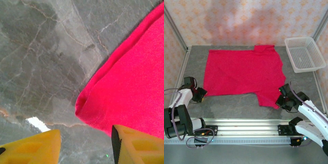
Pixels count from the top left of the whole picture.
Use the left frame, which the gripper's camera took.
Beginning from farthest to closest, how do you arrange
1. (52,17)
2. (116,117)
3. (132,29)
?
(116,117)
(132,29)
(52,17)

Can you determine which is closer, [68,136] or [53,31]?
[53,31]

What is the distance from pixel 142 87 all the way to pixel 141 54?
0.105 ft

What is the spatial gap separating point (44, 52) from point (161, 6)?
9.6 cm

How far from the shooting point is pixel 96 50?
10.0cm

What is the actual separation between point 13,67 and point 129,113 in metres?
0.110

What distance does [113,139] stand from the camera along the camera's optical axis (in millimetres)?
88

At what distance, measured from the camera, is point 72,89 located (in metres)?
0.106

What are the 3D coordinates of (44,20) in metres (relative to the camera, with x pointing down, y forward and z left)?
(-0.038, 0.082, 0.023)

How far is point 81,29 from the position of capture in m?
0.091

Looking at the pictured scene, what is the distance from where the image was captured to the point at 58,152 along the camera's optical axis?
8.7 cm

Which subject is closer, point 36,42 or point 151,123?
point 36,42

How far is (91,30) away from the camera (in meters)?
0.094

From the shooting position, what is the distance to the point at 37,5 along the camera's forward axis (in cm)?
7.8

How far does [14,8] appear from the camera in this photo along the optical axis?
0.075 metres

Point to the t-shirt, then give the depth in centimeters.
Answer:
(147, 78), 12.4 centimeters

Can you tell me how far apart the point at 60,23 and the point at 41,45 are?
0.019m

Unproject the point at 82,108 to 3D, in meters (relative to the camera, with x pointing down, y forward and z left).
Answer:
(0.022, 0.113, -0.001)
